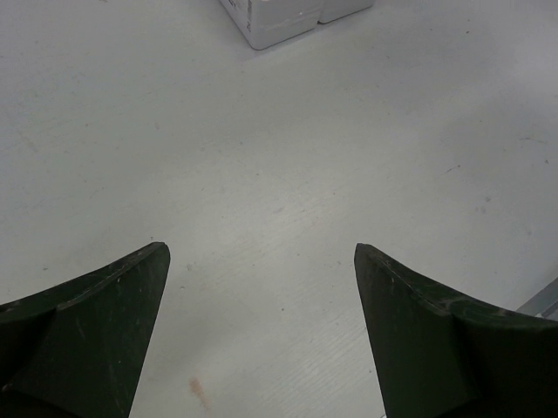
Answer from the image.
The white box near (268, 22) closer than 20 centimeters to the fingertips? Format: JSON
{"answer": false}
